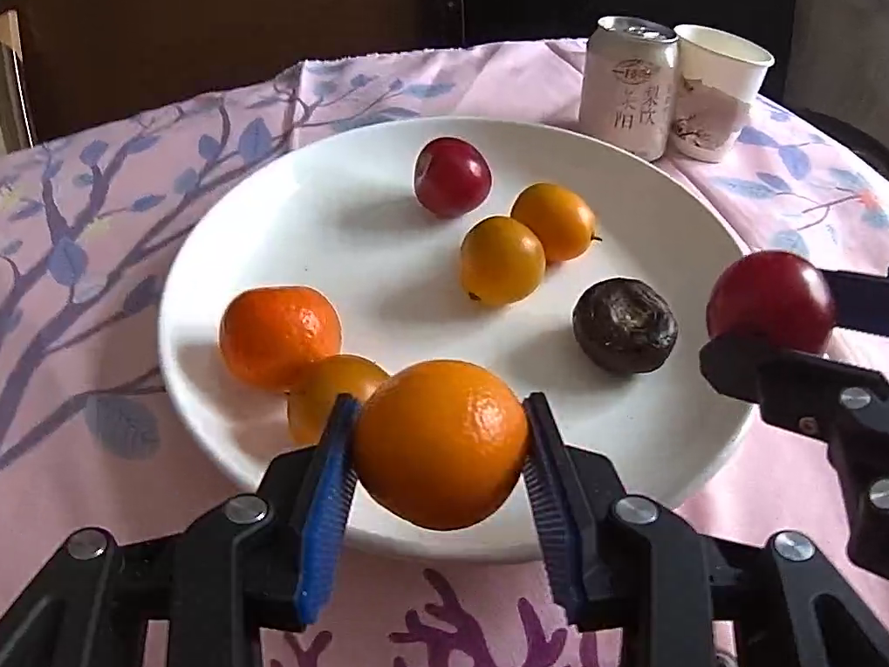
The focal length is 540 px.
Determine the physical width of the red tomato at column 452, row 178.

about 3.9 cm

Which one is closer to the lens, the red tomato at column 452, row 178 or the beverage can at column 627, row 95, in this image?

the red tomato

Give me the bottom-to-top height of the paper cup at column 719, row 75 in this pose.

about 8.2 cm

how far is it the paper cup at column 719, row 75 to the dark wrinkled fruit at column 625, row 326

about 21.1 cm

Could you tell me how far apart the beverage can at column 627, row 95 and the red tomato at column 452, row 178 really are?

about 13.6 cm

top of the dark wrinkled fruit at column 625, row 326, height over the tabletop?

about 2.9 cm

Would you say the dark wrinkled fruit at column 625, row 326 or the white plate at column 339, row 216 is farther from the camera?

the white plate

